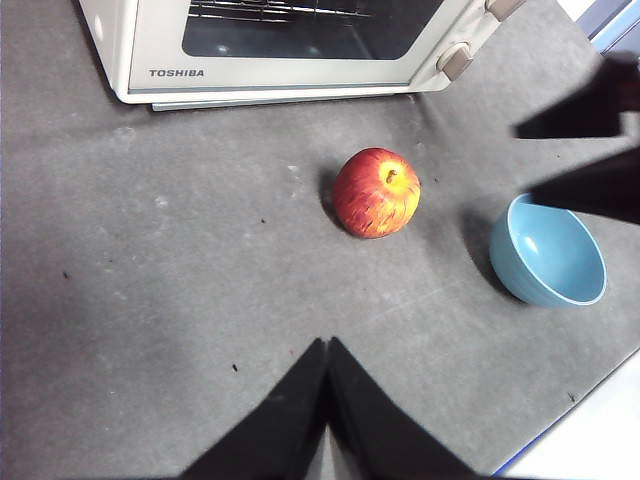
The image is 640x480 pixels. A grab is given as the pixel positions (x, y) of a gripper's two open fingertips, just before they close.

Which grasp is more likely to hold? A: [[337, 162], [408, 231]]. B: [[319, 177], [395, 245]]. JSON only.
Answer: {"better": "A", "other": "slips"}

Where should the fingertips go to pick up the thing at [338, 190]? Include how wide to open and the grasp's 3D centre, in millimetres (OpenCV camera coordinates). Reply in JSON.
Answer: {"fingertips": [[335, 162], [411, 230]], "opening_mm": 90, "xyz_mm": [40, -39, 398]}

